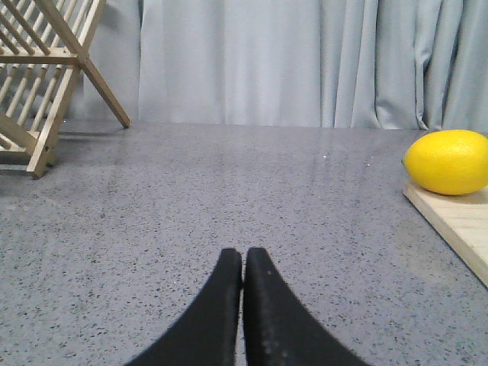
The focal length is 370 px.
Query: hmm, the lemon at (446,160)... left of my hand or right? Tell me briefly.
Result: Right, no doubt.
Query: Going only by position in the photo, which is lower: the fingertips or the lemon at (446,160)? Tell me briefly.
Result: The fingertips are lower in the photo.
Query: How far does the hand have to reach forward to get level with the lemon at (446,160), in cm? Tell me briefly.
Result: Roughly 24.6 centimetres ahead of the tips.
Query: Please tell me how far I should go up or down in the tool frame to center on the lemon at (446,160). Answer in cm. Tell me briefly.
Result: Move the gripper 5.0 centimetres down.
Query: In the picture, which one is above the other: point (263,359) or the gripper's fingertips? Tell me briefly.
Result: In the picture, the gripper's fingertips are above point (263,359).
